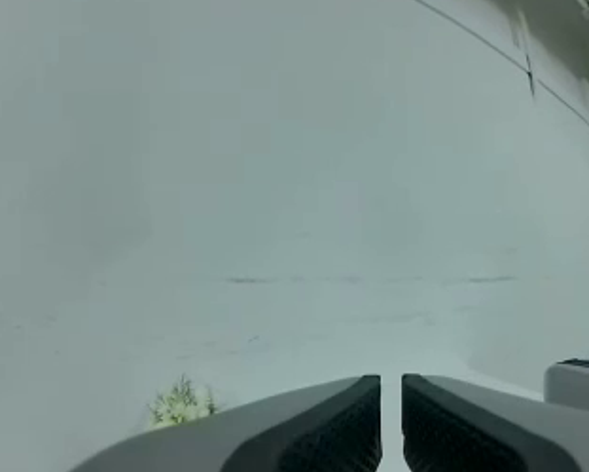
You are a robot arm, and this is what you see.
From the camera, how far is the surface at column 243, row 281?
About 26in.
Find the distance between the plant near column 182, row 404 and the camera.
About 20in.
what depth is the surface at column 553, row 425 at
About 2in.
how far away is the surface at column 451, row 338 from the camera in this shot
About 30in.
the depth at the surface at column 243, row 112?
About 27in.
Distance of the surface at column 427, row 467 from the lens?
About 3in.
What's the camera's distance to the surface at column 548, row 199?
About 39in.
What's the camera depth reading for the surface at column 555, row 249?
About 38in.
